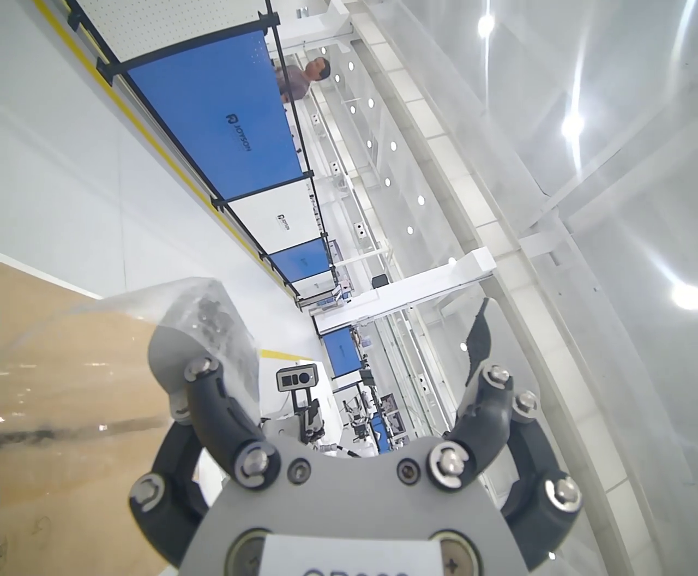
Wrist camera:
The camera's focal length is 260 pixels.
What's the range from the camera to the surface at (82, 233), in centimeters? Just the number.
106.9
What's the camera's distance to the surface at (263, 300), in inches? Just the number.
146.8
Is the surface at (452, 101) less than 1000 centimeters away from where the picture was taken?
Yes
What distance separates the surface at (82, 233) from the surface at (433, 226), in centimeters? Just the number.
859.1
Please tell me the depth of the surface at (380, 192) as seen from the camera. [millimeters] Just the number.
9377
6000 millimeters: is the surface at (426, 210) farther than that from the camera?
Yes
